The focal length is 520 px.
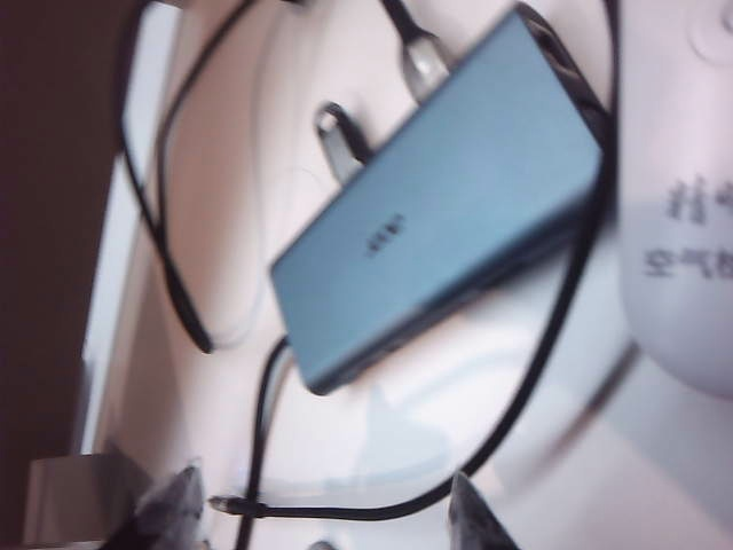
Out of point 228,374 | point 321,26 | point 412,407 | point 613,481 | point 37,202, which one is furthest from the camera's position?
point 37,202

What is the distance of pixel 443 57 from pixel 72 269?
28.6 centimetres

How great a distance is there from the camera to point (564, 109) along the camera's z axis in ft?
0.353

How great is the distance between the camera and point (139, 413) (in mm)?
358

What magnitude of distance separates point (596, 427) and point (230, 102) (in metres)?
0.210

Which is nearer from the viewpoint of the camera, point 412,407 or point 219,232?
point 412,407

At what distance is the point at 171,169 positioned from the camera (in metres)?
0.304

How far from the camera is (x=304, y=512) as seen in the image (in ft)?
0.634

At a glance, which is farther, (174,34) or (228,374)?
(174,34)

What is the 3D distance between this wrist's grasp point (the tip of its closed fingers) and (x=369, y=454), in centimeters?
8.7

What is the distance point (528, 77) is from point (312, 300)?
9.6 centimetres

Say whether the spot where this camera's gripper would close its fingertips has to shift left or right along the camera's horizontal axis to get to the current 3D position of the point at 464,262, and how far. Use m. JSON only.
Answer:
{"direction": "right", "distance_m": 0.031}

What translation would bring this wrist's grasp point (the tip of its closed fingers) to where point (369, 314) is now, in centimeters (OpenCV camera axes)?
(0.8, -2.5, 5.7)

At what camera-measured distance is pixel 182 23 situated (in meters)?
0.287

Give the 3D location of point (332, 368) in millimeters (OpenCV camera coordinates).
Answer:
(-13, 31, 168)

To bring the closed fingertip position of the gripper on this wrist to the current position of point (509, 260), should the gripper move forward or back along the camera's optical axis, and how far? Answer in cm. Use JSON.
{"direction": "forward", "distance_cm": 2.6}

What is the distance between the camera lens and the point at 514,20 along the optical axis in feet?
0.381

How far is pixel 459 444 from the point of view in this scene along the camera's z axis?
0.149 meters

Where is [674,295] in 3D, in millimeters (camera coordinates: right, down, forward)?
(49, 4, 86)

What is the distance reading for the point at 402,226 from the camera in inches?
5.59

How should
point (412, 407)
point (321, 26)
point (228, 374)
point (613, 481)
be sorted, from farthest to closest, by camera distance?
point (228, 374), point (321, 26), point (412, 407), point (613, 481)

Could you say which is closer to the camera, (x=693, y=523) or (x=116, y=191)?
(x=693, y=523)

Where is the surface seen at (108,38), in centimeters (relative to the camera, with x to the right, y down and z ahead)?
(-13.4, -11.9, 26.5)

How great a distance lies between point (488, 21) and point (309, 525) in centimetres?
18.9

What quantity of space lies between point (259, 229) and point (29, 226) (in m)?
0.158

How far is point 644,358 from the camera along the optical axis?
11.1cm

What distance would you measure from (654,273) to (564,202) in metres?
0.026
